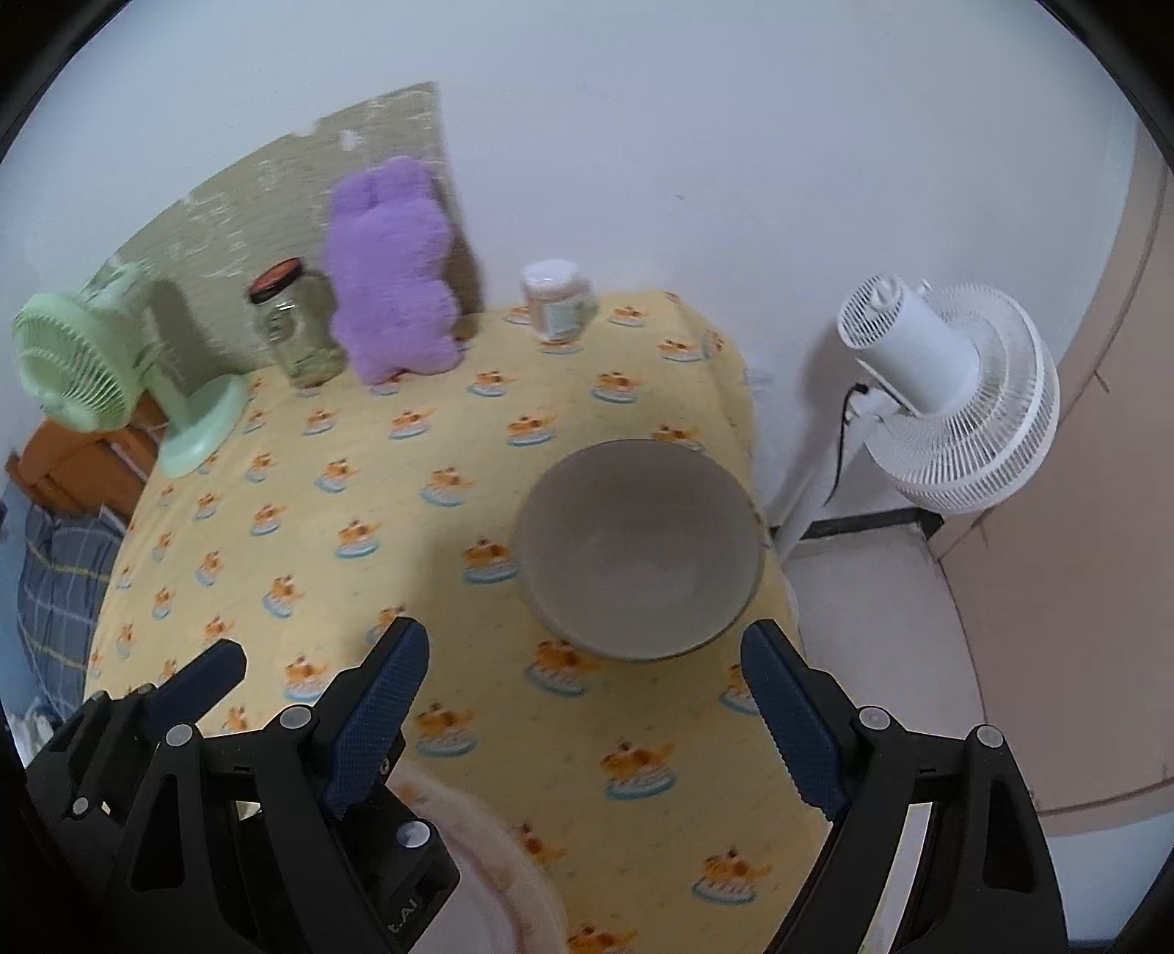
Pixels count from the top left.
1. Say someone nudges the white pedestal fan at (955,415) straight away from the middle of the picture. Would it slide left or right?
right
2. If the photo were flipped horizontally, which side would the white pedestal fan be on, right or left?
left
